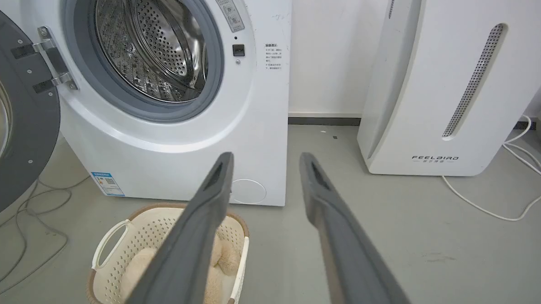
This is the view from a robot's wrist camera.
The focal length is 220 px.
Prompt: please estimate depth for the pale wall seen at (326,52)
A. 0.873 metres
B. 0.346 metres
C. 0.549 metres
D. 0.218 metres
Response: A.

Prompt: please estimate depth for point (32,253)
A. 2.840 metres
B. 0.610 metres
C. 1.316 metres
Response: B.

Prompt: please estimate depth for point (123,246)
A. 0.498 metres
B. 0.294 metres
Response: A.

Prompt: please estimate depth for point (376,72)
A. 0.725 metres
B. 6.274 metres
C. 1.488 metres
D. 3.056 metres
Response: A.

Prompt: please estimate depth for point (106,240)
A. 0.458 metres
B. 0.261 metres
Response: A.

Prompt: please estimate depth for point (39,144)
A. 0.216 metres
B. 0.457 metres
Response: B.

